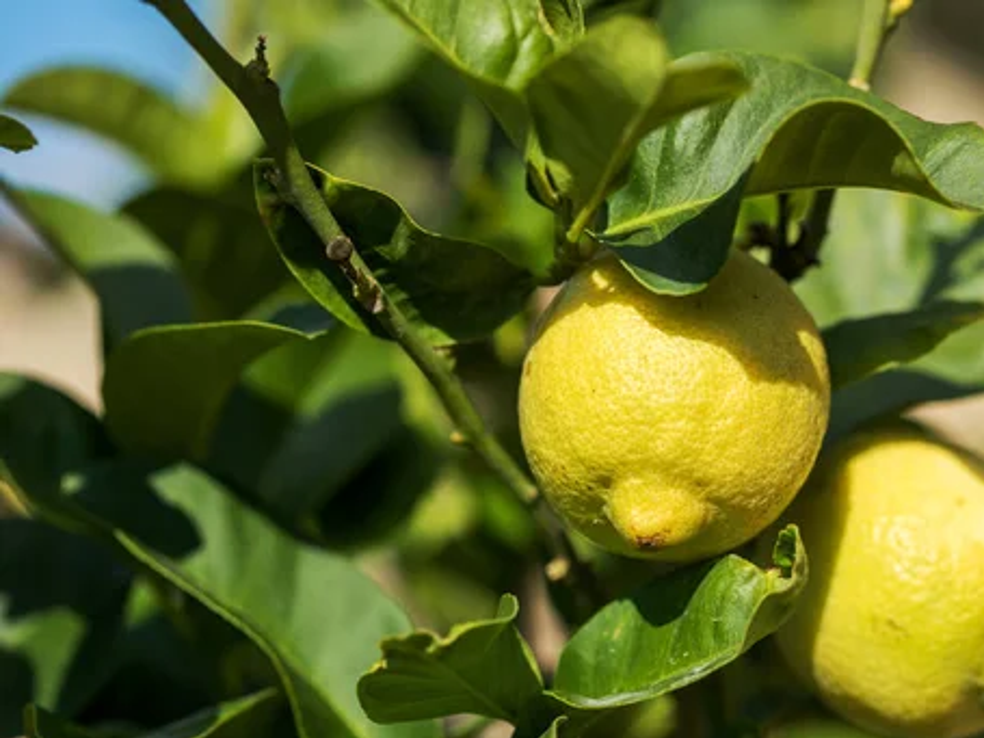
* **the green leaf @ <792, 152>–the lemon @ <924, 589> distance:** 4 inches
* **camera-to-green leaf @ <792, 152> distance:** 17 inches
